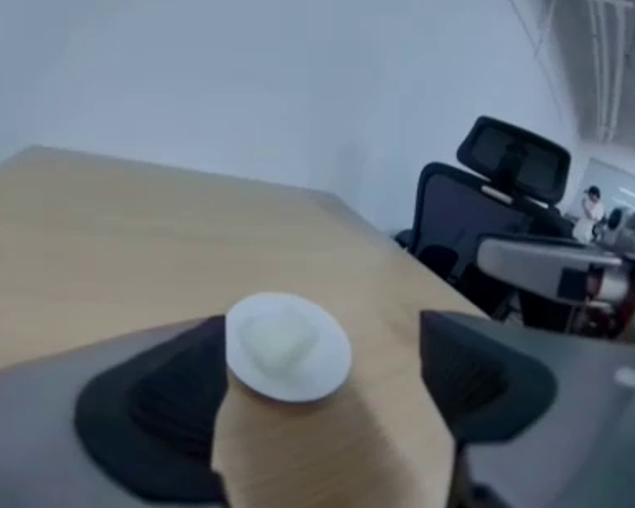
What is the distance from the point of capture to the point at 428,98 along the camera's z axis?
83.6cm

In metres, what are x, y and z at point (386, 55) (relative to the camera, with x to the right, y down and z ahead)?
(0.248, -0.671, 0.664)

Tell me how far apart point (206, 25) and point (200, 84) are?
0.15 meters

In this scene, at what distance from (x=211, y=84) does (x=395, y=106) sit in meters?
0.64

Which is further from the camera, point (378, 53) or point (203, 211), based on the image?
point (378, 53)

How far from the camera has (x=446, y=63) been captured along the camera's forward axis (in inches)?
31.00

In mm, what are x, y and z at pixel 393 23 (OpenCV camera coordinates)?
(274, -777, 606)

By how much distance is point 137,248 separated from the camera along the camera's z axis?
320 millimetres

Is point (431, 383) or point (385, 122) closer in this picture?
point (431, 383)

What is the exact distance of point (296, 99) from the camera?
2.063ft

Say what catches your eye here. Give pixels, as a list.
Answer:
- plate (287,345)

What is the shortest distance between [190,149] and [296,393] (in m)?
0.62

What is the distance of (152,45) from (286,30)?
35.7 centimetres

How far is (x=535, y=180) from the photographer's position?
1.630 ft

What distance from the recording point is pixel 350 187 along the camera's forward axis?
881 millimetres

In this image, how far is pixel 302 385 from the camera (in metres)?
0.26

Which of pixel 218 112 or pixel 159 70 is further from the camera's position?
pixel 218 112

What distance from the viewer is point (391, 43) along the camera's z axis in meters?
0.65
